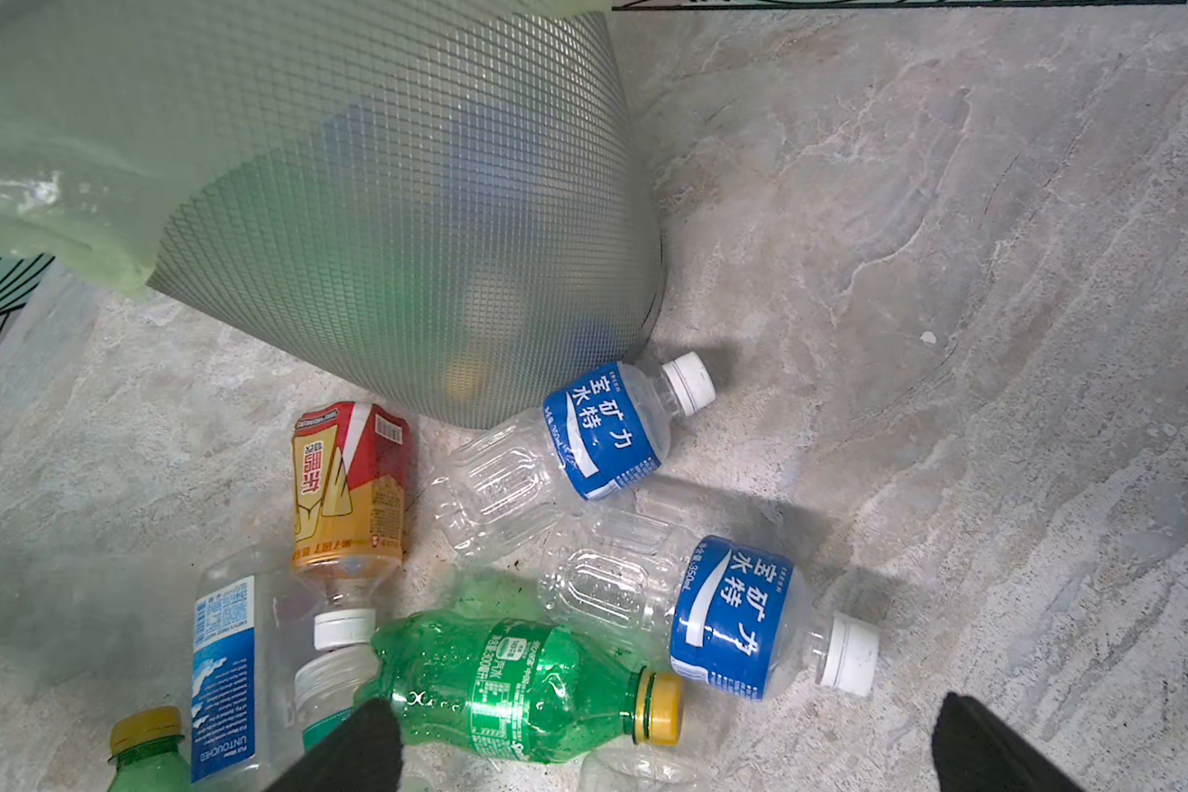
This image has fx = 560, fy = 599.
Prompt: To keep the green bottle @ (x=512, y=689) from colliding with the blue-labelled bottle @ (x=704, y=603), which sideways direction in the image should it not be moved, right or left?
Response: right

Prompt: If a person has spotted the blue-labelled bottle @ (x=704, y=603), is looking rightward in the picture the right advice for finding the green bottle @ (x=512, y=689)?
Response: no

